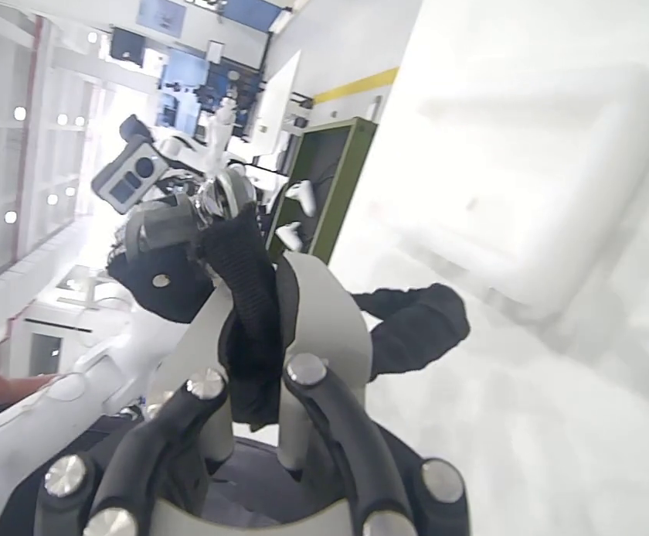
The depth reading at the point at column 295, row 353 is 9.2 cm.
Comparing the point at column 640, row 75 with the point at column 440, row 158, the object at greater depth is the point at column 440, row 158.
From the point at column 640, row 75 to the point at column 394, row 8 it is 295.9 cm.
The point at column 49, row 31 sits 463.0 cm from the camera.
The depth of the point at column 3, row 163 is 432.1 cm.
